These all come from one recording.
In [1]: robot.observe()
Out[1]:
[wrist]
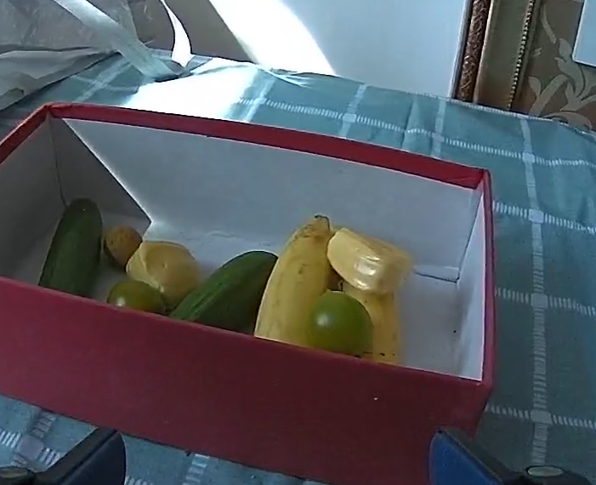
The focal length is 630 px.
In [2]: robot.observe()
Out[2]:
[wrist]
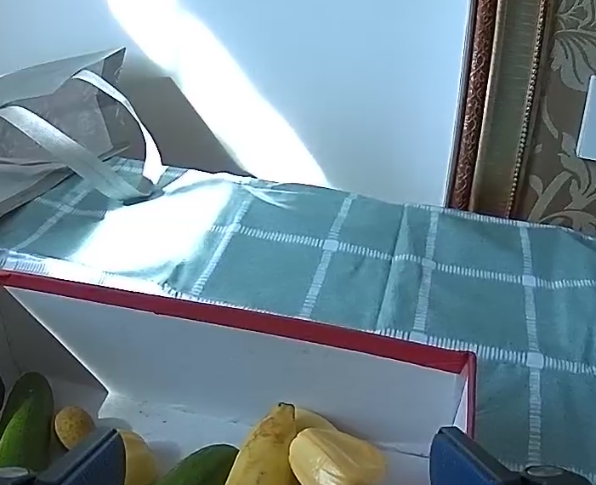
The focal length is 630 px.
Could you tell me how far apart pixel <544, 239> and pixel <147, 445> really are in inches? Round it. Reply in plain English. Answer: Pixel <147, 445> lies at a distance from pixel <544, 239> of about 16 in.
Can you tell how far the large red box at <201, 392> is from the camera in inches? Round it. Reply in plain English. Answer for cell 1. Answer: The camera depth at the large red box at <201, 392> is 11 in.
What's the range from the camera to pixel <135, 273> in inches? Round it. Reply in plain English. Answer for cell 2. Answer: Pixel <135, 273> sits 21 in from the camera.
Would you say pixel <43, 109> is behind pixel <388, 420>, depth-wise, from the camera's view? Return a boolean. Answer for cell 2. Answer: True
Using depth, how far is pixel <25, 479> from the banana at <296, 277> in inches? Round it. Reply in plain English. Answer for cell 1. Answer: The real-world distance between pixel <25, 479> and the banana at <296, 277> is approximately 11 in.
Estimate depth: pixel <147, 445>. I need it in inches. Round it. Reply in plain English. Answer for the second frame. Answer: From where the picture was taken, pixel <147, 445> is about 15 in away.
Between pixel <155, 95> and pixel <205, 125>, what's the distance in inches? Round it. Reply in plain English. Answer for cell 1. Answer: distance from pixel <155, 95> to pixel <205, 125> is roughly 10 in
